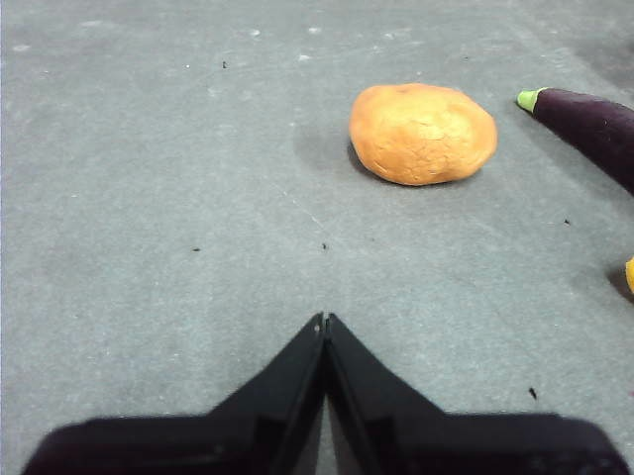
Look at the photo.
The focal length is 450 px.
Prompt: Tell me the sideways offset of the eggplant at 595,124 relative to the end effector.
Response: About 0.187 metres to the right, I think.

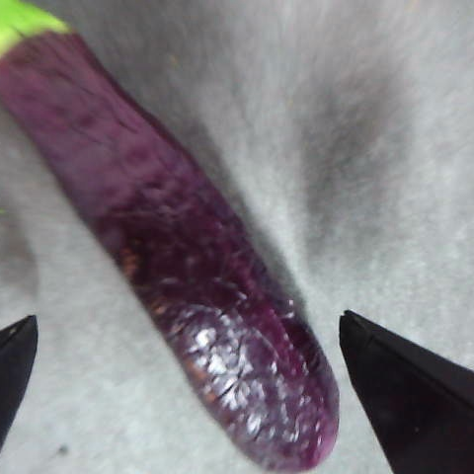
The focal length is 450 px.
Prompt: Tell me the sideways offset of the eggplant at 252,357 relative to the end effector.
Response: About 0.017 metres to the right, I think.

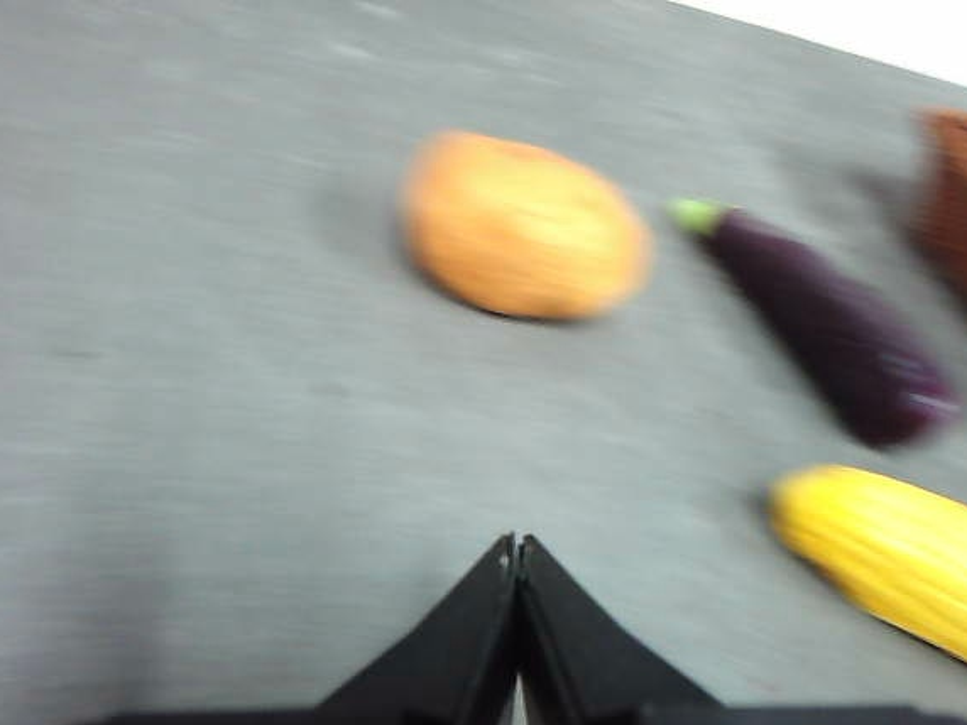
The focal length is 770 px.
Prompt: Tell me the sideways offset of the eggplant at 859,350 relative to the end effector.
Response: About 0.137 metres to the right, I think.

